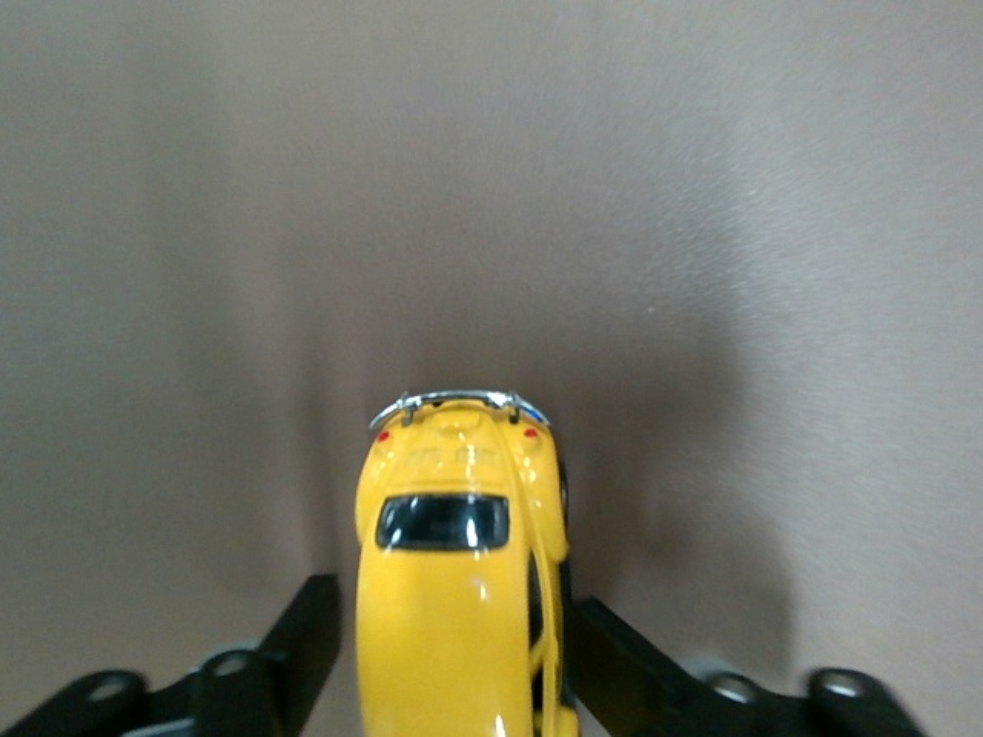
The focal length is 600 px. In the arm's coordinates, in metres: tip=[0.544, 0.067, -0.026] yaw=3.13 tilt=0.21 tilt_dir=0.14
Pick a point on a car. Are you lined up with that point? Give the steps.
Car: pixel (453, 538)
Spot straight below the gripper: (458, 600)
Error right in the picture ≈ 0.013 m
Error up in the picture ≈ 0.036 m
Picture right, in the arm's axes = (cos(yaw), sin(yaw)) = (cos(3.13), sin(3.13)) = (-1.000, 0.012)
Picture up, in the arm's axes = (-sin(yaw), cos(yaw)) = (-0.012, -1.000)
Move = error right × picture right + error up × picture up = 0.013 × (-1.000, 0.012) + 0.036 × (-0.012, -1.000) = (-0.013, -0.036) m
New position = tip + move = (0.544, 0.067) + (-0.013, -0.036) = (0.531, 0.031) m
Length of the move = √((-0.013)² + (-0.036)²) = 0.038 m
Lined up (within 0.02 m)? 0.038 ≥ 0.02, so no
